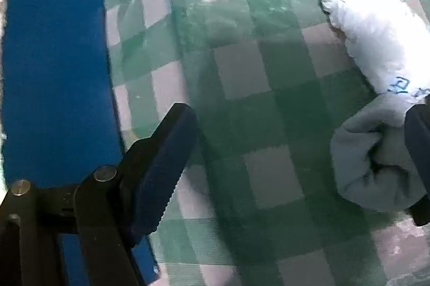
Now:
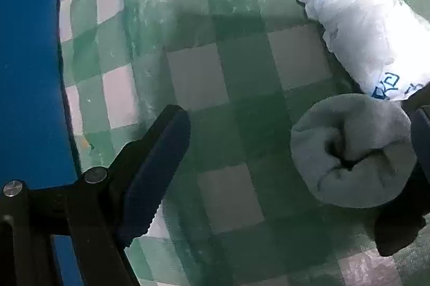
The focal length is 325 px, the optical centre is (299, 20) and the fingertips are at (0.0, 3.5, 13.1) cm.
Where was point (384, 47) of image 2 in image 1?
[396, 54]
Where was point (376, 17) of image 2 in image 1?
[389, 27]
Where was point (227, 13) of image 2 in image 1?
[266, 13]
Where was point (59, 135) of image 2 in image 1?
[108, 130]
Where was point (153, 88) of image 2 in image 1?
[201, 80]
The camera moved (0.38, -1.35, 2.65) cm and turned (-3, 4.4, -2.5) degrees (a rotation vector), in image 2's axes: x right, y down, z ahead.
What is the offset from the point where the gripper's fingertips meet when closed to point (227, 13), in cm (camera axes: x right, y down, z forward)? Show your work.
Match in image 1: (266, 13)
Lens distortion: small
Corrected for the turn = (266, 13) rotated by (3, -4.4, 2.5) degrees = (241, -6)
Shift in y = -6 - 13 = -19 px
Pixels from centre = -6 - 20 = -26 px
Depth = (focal length * move down - pixels from centre * move ahead) / shift = (325 * (-1.35) - (-26) * 2.65) / (-19) = (-438.75 - (-68.9)) / (-19) = -369.85 / (-19) = 19.5 cm
Right of the camera = (x - centre x) * depth / focal length = (227 - 299) * 19.5 / 325 = -4.3 cm
Down from the camera = (y - centre y) * depth / focal length = (13 - 20) * 19.5 / 325 = -0.4 cm
From the fingertips = (right, down, depth) - fingertips = (-4.3, -0.4, 19.5) - (0.0, 3.5, 13.1) = (-4.3, -3.9, 6.4) cm
If I closed now, would that point be between the fingertips? no
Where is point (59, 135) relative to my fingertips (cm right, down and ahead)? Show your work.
Match in image 1: (108, 130)
Lens distortion: too large to triangulate
Depth by eye: about 15.7 cm
Right of the camera: about -15.5 cm
Down from the camera: about 7.5 cm
From the fingertips = (right, down, depth) - fingertips = (-15.5, 7.5, 15.7) - (0.0, 3.5, 13.1) = (-15.5, 4.0, 2.6) cm
If I closed now, would that point be between the fingertips? no
